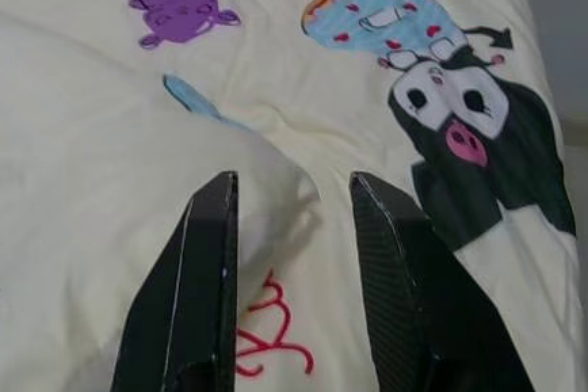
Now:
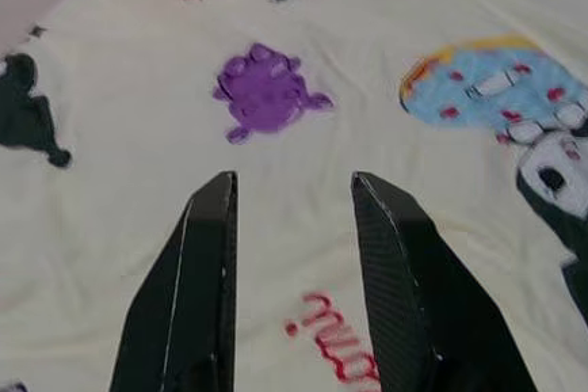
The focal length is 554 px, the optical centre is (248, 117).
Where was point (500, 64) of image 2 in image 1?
[392, 1]
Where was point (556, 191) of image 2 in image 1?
[418, 108]
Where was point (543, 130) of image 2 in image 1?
[418, 59]
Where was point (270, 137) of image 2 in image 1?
[179, 46]
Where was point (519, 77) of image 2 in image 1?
[405, 14]
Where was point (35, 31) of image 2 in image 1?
out of view
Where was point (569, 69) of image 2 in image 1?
[448, 11]
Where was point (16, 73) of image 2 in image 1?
out of view
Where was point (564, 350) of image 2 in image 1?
hidden
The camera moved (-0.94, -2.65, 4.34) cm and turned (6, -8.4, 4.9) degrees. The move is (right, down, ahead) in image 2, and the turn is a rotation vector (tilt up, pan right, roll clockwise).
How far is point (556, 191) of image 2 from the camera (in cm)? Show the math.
In image 1: (418, 108)
Lens distortion: small
Corrected for the turn = (418, 108) rotated by (-6, 8.4, -4.9) degrees = (513, 148)
Parallax in x = 513 - 556 = -43 px
Pixels from centre = 513 - 248 = 265 px
Depth = (focal length * move right - pixels from centre * move ahead) / parallax = (554 * (-0.94) - 265 * 4.34) / (-43) = (-520.76 - 1150.1) / (-43) = -1670.86 / (-43) = 38.9 cm
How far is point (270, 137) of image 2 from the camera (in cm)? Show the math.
In image 1: (179, 46)
Lens distortion: small
Corrected for the turn = (179, 46) rotated by (-6, 8.4, -4.9) degrees = (258, 107)
Parallax in y = 107 - 137 = -30 px
Pixels from centre = 107 - 117 = -10 px
Depth = (focal length * move down - pixels from centre * move ahead) / parallax = (554 * (-2.65) - (-10) * 4.34) / (-30) = (-1468.1 - (-43.4)) / (-30) = -1424.7 / (-30) = 47.5 cm
